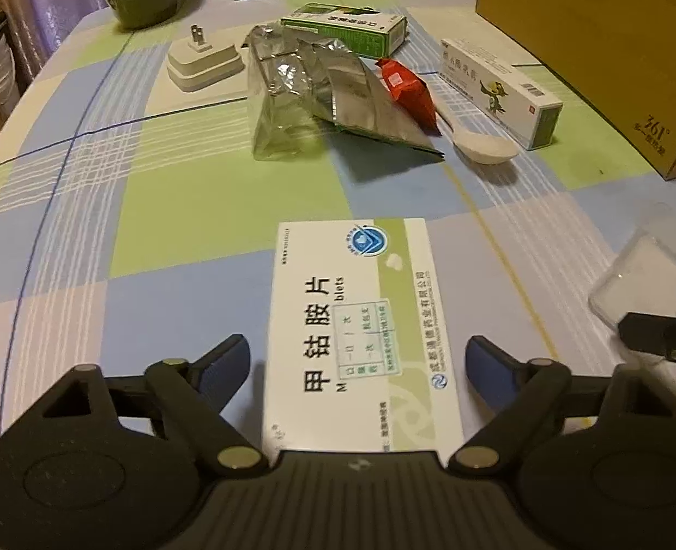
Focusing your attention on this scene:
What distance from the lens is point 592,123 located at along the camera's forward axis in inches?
11.22

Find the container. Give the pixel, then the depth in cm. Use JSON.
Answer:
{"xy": [649, 277], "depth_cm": 19.4}

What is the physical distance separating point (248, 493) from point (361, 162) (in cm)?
23.1

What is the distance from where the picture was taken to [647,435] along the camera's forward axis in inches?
2.15

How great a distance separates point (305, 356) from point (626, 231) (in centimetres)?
21.5

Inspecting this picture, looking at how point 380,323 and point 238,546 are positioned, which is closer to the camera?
point 238,546

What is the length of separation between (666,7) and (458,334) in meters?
0.28

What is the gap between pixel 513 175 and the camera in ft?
0.81

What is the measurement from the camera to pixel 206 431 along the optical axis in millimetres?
71

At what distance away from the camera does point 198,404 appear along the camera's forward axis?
8.0 centimetres

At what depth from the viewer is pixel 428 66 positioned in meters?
0.34

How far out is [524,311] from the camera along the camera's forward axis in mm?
188

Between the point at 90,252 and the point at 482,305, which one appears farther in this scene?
the point at 90,252

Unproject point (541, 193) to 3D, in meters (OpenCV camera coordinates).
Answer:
(0.131, -0.051, 0.236)

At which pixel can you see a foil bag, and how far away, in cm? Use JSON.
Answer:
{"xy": [311, 96], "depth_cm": 21.9}

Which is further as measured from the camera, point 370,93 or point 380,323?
point 370,93

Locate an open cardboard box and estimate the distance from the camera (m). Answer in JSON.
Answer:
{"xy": [611, 48], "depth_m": 0.245}

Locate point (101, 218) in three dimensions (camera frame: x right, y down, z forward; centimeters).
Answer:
(-15.9, -3.5, 23.9)

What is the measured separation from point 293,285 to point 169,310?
0.07 meters

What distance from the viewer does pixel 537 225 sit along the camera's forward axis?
0.22 metres
